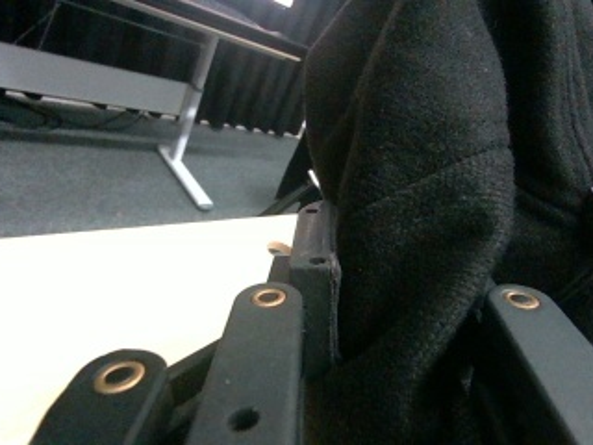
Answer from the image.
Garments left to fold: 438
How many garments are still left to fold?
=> There are 438 garments left to fold.
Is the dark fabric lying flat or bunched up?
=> The dark fabric is bunched up in thick folds.
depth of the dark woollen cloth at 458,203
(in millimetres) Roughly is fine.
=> 74 millimeters
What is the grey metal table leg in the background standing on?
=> the grey carpeted floor
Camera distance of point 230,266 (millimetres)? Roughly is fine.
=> 560 millimeters
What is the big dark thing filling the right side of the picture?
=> It is a piece of dark, thick fabric, possibly a garment.
